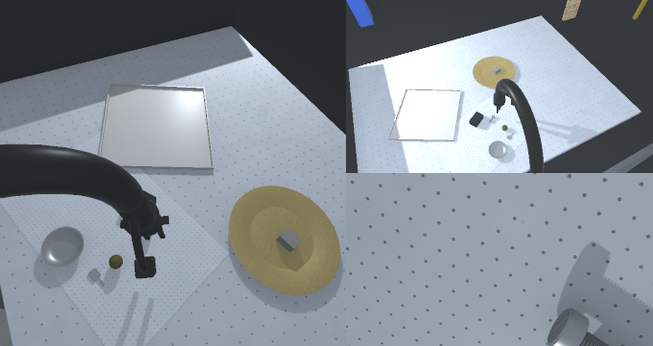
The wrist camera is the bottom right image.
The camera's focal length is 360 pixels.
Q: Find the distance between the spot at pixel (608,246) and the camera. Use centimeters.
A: 14 centimeters.
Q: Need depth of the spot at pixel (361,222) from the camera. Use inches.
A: 7 inches.
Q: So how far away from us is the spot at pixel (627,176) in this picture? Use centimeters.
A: 13 centimeters.
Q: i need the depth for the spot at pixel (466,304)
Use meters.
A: 0.17 meters.
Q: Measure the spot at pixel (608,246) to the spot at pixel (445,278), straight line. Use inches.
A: 3 inches.
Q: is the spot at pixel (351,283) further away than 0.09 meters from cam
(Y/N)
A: Y.
